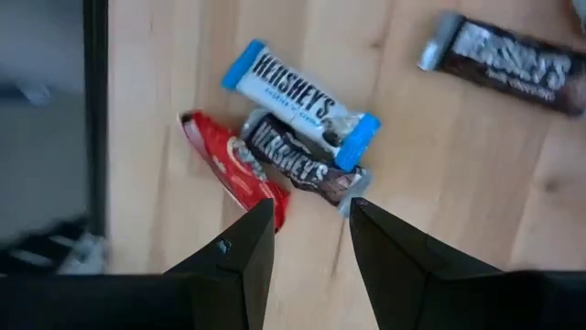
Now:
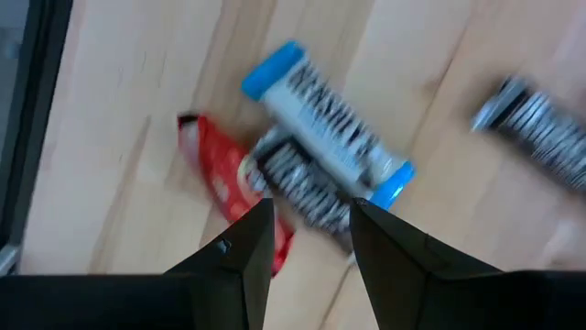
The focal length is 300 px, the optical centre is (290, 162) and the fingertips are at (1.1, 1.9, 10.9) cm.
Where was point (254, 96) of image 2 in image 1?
[233, 89]
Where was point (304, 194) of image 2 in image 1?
[283, 157]
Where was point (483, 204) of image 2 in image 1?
[455, 136]
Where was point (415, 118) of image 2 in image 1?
[369, 75]
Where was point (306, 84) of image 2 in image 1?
[267, 69]
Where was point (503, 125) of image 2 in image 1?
[449, 58]
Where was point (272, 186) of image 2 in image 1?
[258, 156]
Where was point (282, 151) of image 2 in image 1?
[262, 127]
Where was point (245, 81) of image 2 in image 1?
[225, 78]
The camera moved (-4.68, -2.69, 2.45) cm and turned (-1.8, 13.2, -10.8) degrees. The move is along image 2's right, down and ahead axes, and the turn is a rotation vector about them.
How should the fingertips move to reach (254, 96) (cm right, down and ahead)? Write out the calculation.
Same point in image 1: (233, 89)
Lens distortion: small
With the camera's turn undone = (233, 89) rotated by (1.8, -13.2, 10.8) degrees = (174, 57)
Shift in x = 174 - 254 = -80 px
Pixels from centre = 174 - 290 = -116 px
Depth = (focal length * move right - pixels from centre * move ahead) / shift = (300 * (-4.68) - (-116) * 2.45) / (-80) = (-1404 - (-284.2)) / (-80) = -1119.8 / (-80) = 14.0 cm
Right of the camera = (x - centre x) * depth / focal length = (254 - 290) * 14.0 / 300 = -1.7 cm
Down from the camera = (y - centre y) * depth / focal length = (96 - 162) * 14.0 / 300 = -3.1 cm
Offset = (right, down, depth) - fingertips = (-1.7, -3.1, 14.0) - (1.1, 1.9, 10.9) = (-2.8, -5.0, 3.1) cm
Between the fingers? no
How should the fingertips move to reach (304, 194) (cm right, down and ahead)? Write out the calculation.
Same point in image 1: (283, 157)
Lens distortion: small
With the camera's turn undone = (283, 157) rotated by (1.8, -13.2, 10.8) degrees = (215, 139)
Shift in x = 215 - 304 = -89 px
Pixels from centre = 215 - 290 = -75 px
Depth = (focal length * move right - pixels from centre * move ahead) / shift = (300 * (-4.68) - (-75) * 2.45) / (-89) = (-1404 - (-183.75)) / (-89) = -1220.25 / (-89) = 13.7 cm
Right of the camera = (x - centre x) * depth / focal length = (304 - 290) * 13.7 / 300 = 0.6 cm
Down from the camera = (y - centre y) * depth / focal length = (194 - 162) * 13.7 / 300 = 1.5 cm
Offset = (right, down, depth) - fingertips = (0.6, 1.5, 13.7) - (1.1, 1.9, 10.9) = (-0.5, -0.4, 2.8) cm
Between the fingers? no
